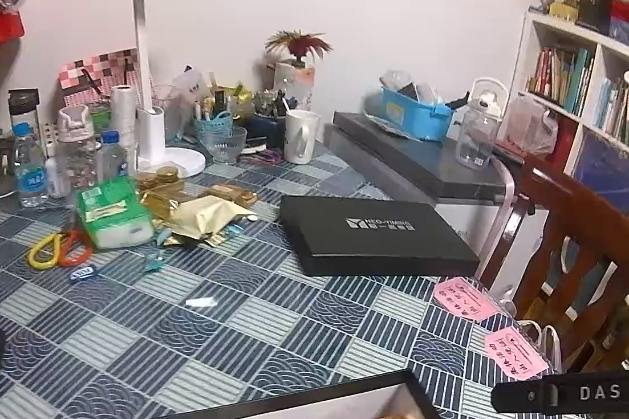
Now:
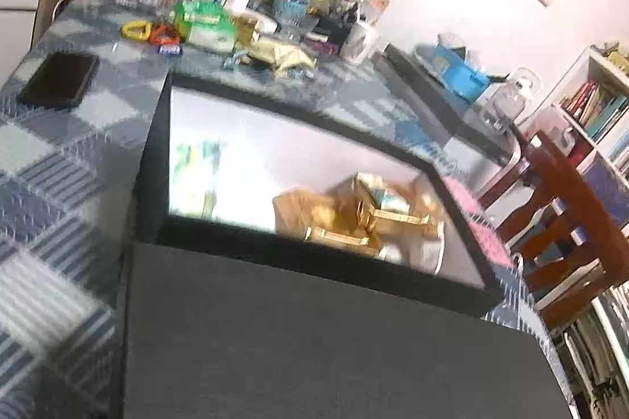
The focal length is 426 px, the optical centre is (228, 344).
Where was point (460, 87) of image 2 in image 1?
[424, 131]
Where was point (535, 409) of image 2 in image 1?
out of view
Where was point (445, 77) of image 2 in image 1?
[405, 127]
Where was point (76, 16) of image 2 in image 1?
out of view
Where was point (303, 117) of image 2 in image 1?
[213, 417]
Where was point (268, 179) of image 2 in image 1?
out of view
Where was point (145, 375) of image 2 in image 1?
out of view
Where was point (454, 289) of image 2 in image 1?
out of view
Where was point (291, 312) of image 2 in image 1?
out of view
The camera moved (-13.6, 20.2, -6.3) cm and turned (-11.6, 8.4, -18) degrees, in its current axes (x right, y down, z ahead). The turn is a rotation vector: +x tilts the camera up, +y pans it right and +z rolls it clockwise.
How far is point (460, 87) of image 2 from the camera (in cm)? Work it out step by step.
Same point in image 1: (424, 131)
Lens distortion: too large to triangulate
Depth by eye ~ 102.6 cm
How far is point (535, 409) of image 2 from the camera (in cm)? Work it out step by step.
Same point in image 1: out of view, so can't triangulate
Depth by eye ~ 21.2 cm
